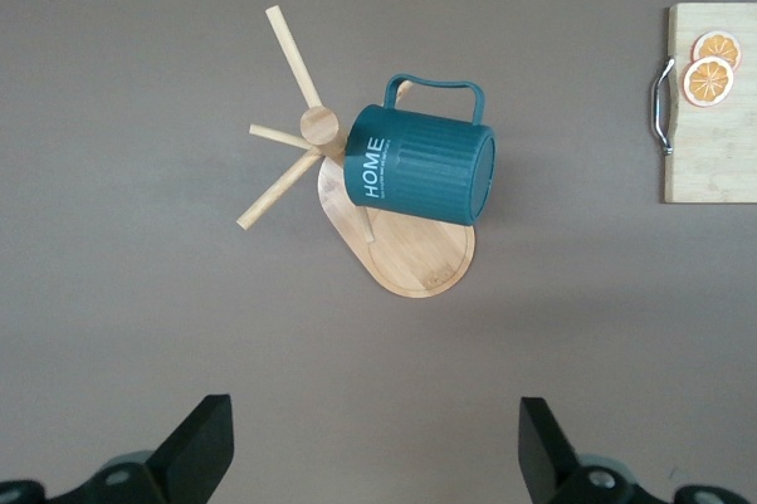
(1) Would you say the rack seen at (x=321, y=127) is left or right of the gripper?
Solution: left
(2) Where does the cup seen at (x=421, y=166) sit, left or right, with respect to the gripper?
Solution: right
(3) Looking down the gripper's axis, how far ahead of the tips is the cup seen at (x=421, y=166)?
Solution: around 19.3 cm
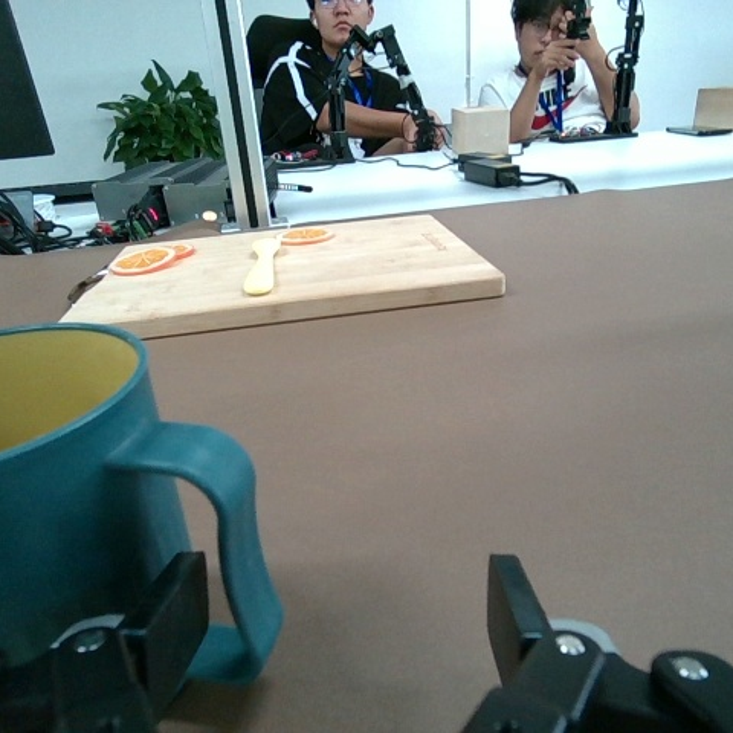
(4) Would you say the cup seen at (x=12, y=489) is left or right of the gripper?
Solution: left
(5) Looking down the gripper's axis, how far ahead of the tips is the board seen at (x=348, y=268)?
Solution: around 34.3 cm
